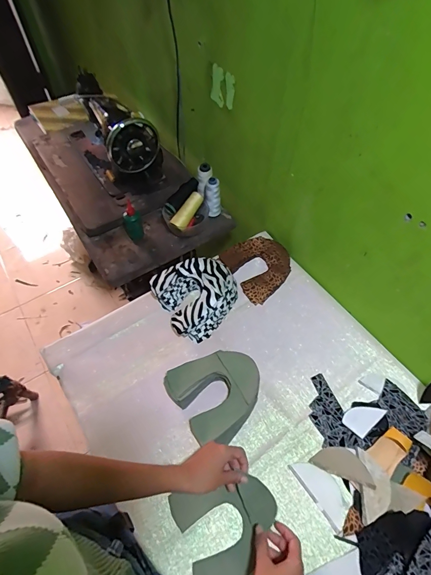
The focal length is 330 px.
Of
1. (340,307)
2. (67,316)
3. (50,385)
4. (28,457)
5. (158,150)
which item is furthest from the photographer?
(67,316)

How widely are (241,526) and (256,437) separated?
0.453 ft

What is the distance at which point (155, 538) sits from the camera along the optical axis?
520 mm

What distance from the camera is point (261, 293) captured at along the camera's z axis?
0.774 m

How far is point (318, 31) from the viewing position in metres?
0.488

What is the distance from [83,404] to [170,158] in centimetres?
77.5

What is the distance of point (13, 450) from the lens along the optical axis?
1.050 feet

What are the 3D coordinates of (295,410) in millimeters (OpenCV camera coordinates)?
(156, 239, 637)

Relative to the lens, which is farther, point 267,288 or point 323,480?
point 267,288

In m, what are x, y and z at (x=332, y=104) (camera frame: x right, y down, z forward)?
(0.194, -0.305, 0.546)

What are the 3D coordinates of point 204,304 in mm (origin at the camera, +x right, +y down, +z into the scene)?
(-23, 36, 703)

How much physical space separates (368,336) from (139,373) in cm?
49.6

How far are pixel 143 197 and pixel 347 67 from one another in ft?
2.008

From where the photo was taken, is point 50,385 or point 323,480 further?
point 50,385

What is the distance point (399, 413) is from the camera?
617mm

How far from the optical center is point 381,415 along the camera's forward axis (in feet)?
2.008

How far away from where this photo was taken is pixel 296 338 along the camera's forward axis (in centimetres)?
71.3

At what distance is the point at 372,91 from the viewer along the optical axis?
47.4 centimetres

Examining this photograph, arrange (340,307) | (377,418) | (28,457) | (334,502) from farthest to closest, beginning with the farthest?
(340,307)
(377,418)
(334,502)
(28,457)

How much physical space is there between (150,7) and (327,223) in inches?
27.37

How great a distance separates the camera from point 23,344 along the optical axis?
1461mm

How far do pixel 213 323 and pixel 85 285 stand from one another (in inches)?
46.50

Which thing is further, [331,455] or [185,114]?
[185,114]
